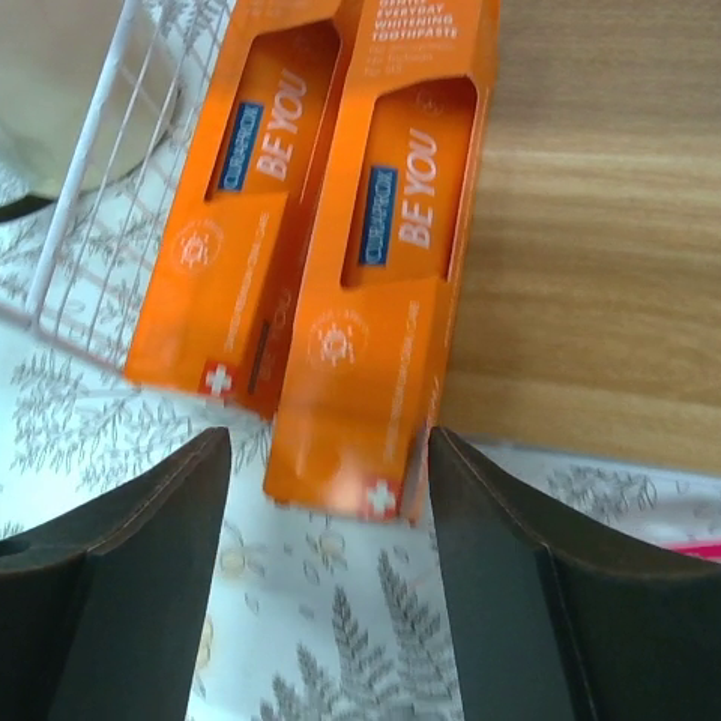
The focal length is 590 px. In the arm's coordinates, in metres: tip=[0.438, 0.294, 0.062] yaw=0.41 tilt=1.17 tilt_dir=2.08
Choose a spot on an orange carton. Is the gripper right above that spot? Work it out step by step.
Orange carton: at (383, 271)
Going straight down, the gripper lands at: (327, 443)
Gap right in the image ~ 0.016 m
Gap up in the image ~ 0.043 m
Image right, in the arm's axes = (cos(yaw), sin(yaw)) = (cos(0.41), sin(0.41)) = (0.917, 0.399)
Image up, in the arm's axes = (-sin(yaw), cos(yaw)) = (-0.399, 0.917)
Move = gap right * image right + gap up * image up = 0.016 * (0.917, 0.399) + 0.043 * (-0.399, 0.917) = (-0.002, 0.046) m
Goal = tip + move = (0.438, 0.294) + (-0.002, 0.046) = (0.436, 0.340) m
Length of the move = sqrt((-0.002)**2 + 0.046**2) = 0.046 m
Lined up (within 0.02 m)? 0.046 >= 0.02, so no
